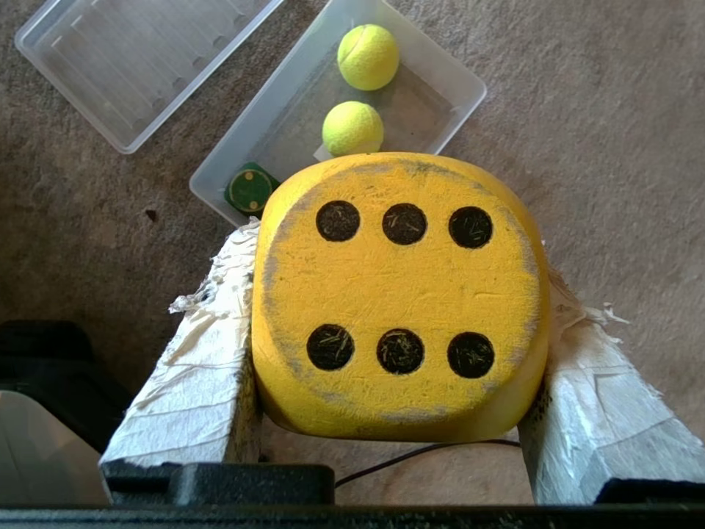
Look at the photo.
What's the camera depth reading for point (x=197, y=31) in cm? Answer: 53.9 cm.
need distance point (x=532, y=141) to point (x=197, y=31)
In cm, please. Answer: 40.9 cm.
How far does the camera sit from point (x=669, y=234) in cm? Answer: 56.8 cm.
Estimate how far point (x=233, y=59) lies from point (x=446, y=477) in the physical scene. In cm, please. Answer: 56.6 cm.
